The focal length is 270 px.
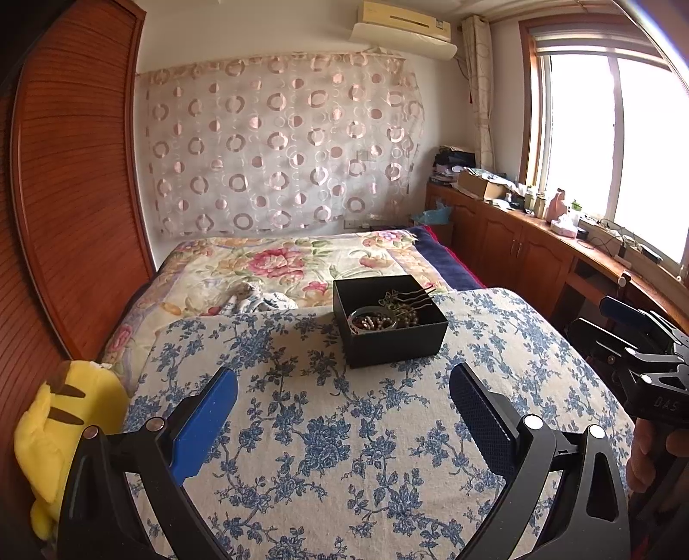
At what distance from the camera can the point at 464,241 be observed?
5.931ft

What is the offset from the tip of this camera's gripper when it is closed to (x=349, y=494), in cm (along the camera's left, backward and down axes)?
(-0.5, -5.7, 14.5)

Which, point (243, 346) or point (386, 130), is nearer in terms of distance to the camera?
point (243, 346)

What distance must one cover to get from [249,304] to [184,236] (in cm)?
164.6

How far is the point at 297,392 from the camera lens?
0.288 metres

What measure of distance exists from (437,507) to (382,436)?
97 mm

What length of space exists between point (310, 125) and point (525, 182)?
5.521 ft

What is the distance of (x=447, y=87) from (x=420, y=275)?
1916 mm

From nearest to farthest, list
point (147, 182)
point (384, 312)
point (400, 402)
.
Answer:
point (400, 402) < point (384, 312) < point (147, 182)

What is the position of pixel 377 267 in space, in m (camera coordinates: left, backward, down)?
(-0.150, -1.173, -0.113)

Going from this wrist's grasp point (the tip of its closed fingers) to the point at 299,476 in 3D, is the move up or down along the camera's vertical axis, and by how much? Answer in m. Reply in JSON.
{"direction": "down", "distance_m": 0.135}

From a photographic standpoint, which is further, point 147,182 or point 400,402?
point 147,182

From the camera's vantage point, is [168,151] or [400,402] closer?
[400,402]

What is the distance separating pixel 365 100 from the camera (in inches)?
65.68

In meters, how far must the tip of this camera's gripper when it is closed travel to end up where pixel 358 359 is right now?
0.190

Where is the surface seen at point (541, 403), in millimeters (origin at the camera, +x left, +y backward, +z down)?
(-258, -252, 144)

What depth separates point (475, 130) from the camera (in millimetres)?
1731

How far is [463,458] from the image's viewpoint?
0.211 m

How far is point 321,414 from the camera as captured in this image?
0.264 meters

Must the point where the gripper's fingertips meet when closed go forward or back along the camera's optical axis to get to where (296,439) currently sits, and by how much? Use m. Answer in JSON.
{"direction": "forward", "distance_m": 0.106}

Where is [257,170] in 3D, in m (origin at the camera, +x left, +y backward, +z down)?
(0.665, -1.801, -0.937)

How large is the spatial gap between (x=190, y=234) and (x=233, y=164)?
0.680 meters

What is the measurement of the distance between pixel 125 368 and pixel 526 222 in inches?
73.75

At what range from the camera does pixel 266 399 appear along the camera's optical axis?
27.7 cm

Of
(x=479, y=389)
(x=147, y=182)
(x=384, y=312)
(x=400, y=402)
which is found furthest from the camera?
(x=147, y=182)

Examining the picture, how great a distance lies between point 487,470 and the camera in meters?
0.194

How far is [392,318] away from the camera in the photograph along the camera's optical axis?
1.231ft
